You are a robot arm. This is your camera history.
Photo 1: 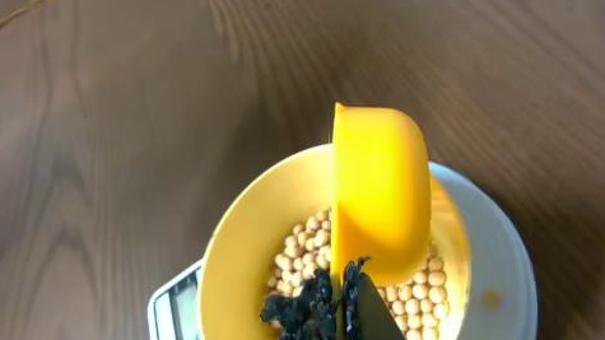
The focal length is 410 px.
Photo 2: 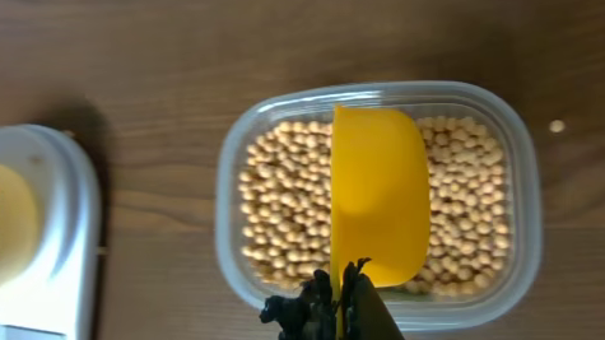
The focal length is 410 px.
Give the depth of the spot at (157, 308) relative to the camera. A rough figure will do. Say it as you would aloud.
Three hundred twenty-four millimetres.
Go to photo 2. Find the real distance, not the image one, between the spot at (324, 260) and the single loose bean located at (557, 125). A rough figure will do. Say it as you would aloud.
One hundred sixty-two millimetres.
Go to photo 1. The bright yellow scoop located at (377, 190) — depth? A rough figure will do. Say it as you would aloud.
One hundred twenty-seven millimetres.
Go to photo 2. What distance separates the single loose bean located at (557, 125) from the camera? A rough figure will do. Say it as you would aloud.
Two hundred forty millimetres.
